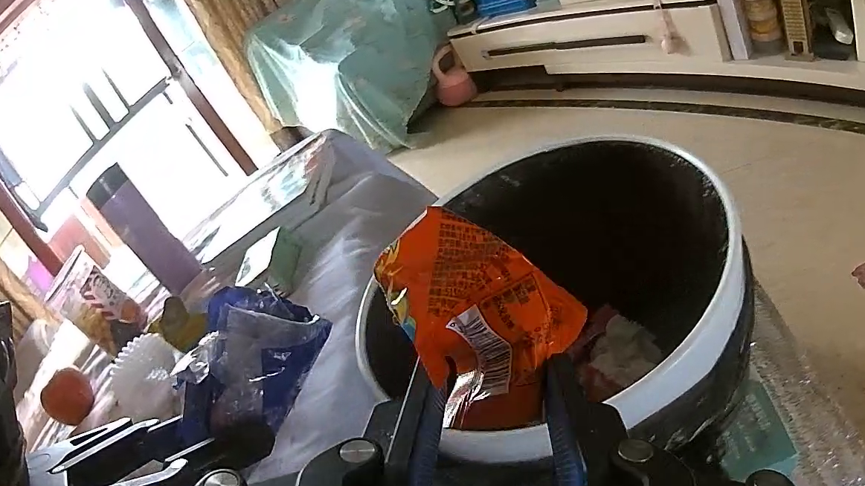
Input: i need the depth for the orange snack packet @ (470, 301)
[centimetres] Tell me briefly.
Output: The distance from the camera to the orange snack packet @ (470, 301) is 11.2 centimetres.
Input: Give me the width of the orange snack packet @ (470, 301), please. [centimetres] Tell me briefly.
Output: Side to side, the width of the orange snack packet @ (470, 301) is about 5.2 centimetres.
